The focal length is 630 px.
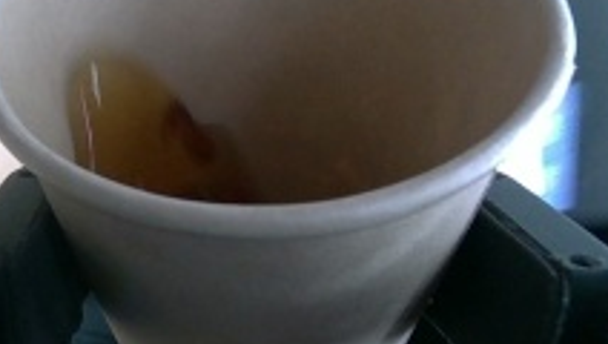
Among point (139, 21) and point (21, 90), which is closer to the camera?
point (21, 90)

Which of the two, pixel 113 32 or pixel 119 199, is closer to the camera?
pixel 119 199

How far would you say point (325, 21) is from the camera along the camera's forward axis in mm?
97

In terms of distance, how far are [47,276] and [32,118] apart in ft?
0.065

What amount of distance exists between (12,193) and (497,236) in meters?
0.062

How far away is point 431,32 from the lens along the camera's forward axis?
0.088 m

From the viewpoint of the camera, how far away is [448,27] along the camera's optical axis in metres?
0.085

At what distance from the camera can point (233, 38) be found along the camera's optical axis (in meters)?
0.099

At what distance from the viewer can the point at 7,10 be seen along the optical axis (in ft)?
0.215

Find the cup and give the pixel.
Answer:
(271, 193)

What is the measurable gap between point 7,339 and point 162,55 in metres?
0.049

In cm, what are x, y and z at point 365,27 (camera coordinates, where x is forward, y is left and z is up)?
(9.5, -0.9, 2.2)

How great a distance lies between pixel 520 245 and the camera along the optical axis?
7.8cm

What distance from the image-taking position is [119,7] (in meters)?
0.086

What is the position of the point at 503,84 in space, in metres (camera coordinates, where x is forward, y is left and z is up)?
(0.075, -0.022, 0.010)

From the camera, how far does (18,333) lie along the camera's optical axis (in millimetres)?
67
